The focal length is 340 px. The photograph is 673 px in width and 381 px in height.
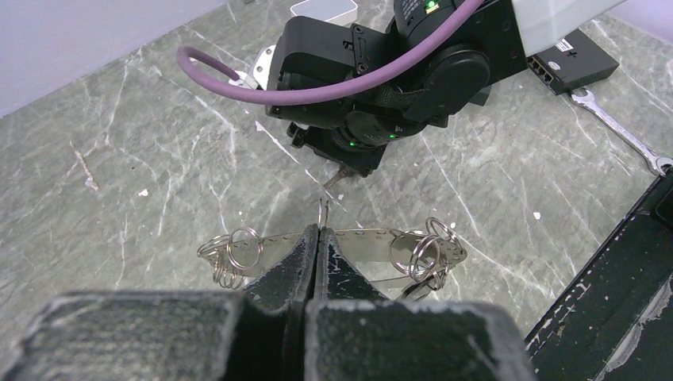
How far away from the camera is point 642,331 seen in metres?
0.352

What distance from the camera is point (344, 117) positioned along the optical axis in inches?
9.59

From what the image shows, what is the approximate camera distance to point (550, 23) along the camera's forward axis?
182 millimetres

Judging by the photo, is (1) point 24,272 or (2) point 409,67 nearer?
(2) point 409,67

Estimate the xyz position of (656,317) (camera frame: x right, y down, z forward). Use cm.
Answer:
(33.8, 13.2, 35.7)

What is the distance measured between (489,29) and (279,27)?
1.625ft

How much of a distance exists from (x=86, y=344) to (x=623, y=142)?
2.007ft

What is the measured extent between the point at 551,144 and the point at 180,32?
24.55 inches

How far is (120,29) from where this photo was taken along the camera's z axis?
552 millimetres

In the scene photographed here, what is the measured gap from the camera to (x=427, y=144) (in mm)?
474

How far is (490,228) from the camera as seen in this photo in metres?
0.414

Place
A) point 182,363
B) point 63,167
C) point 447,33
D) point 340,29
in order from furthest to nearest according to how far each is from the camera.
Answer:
point 63,167 → point 340,29 → point 447,33 → point 182,363

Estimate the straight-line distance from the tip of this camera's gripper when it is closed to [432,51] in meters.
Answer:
0.118

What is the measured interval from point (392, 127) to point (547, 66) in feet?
1.321

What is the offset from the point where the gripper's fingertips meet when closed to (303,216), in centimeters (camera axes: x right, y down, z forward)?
(-3.4, 1.2, 27.8)

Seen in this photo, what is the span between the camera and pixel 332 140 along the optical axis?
334 mm

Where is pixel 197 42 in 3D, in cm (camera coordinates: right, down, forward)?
(-23.8, -25.8, 58.5)

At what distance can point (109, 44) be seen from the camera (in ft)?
1.818

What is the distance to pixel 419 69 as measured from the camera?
205mm

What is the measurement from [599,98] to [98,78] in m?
0.783

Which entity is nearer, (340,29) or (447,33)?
(447,33)

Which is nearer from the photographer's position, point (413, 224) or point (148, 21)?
point (413, 224)

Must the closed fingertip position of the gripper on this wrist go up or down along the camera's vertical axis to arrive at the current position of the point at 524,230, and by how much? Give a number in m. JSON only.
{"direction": "down", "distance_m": 0.028}

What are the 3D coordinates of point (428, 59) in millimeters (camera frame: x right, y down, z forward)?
(54, -77, 198)

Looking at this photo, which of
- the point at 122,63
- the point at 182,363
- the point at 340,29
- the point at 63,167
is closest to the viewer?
the point at 182,363

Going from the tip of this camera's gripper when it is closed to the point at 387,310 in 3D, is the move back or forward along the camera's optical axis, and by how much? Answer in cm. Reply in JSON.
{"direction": "back", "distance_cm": 11.6}

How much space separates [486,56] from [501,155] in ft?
0.988
